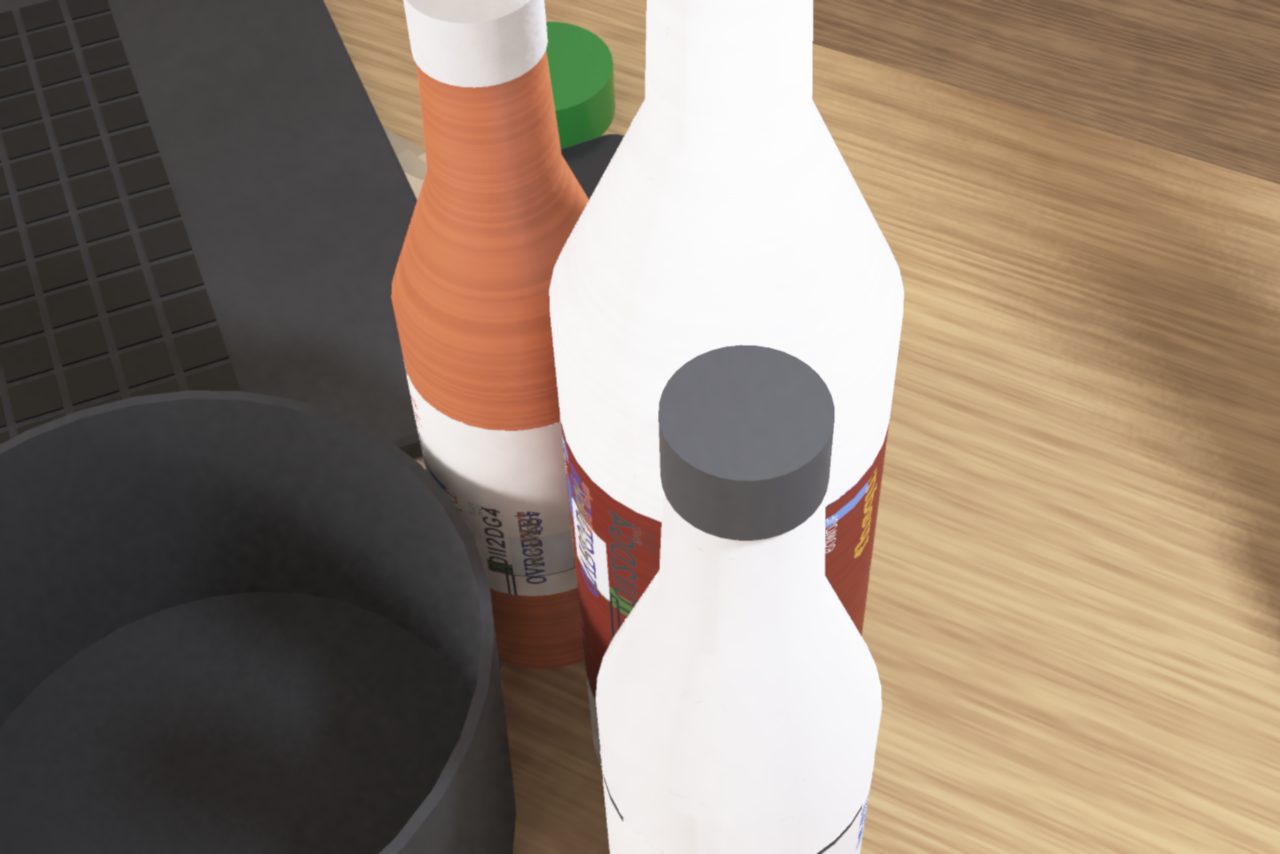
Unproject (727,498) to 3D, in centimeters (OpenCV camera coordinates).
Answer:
(1.5, 1.2, 29.2)

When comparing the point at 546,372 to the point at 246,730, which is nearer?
the point at 546,372

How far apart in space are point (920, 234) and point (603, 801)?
0.255 m

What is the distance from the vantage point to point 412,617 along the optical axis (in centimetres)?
53.1

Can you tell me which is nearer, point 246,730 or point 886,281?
point 886,281

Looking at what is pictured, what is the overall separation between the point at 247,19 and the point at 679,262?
43.8cm

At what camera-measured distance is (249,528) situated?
52.5 cm

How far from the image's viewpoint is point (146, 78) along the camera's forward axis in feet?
2.290

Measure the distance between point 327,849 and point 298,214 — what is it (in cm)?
25.2

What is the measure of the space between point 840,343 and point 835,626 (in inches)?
2.23

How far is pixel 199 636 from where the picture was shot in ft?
1.773

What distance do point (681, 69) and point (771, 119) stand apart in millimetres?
20

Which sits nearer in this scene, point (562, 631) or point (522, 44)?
point (522, 44)

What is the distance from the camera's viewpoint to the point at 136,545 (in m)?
0.522

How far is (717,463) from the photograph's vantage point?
29.0 centimetres

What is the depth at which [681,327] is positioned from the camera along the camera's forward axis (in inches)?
13.57

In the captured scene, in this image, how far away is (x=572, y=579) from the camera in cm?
50.1

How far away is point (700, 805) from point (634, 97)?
409 mm

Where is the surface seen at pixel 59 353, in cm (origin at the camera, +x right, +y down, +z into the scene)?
(-20.0, -2.5, 60.4)

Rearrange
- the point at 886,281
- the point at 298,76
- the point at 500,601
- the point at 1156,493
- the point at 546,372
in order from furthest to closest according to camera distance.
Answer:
1. the point at 298,76
2. the point at 1156,493
3. the point at 500,601
4. the point at 546,372
5. the point at 886,281

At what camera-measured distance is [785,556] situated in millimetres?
308

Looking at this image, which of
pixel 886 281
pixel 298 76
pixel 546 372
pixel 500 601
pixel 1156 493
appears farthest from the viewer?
pixel 298 76

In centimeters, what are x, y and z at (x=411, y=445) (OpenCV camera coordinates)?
(-7.5, 0.6, 57.9)
